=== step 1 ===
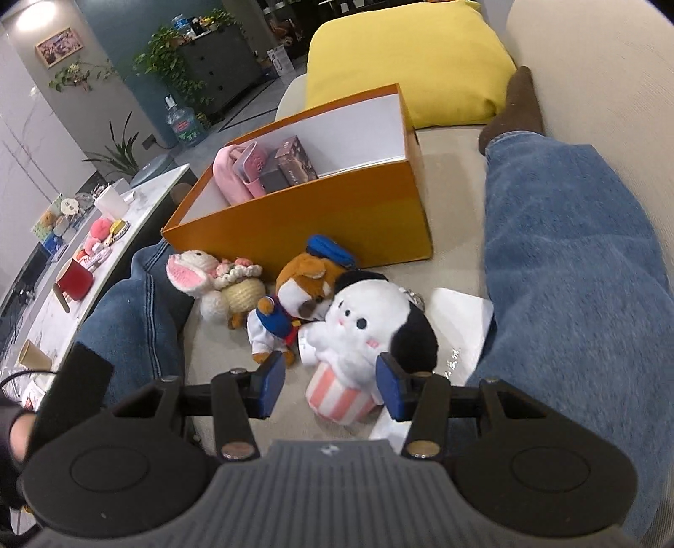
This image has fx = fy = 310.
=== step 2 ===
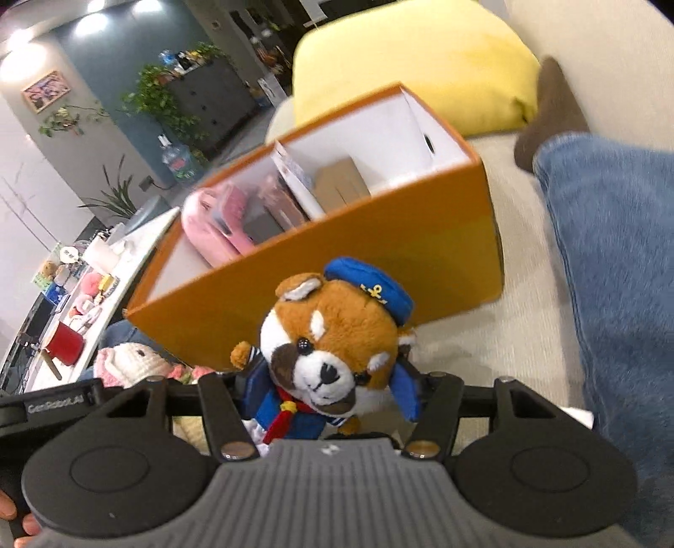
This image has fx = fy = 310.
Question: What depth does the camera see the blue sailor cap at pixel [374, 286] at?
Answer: Estimated at 13.0 cm.

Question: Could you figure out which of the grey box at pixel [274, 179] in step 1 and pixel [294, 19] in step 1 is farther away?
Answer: Pixel [294, 19] in step 1.

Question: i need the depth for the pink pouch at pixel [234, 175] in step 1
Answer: It's about 42.2 cm away.

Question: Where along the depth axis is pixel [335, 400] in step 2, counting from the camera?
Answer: About 12.1 cm from the camera.

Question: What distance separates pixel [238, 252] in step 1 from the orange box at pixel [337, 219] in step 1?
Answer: Best guess: 13.0 cm.

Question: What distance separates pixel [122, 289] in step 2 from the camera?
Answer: Its depth is about 70.1 cm.

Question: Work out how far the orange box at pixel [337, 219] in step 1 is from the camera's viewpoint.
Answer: Its depth is about 28.7 cm.

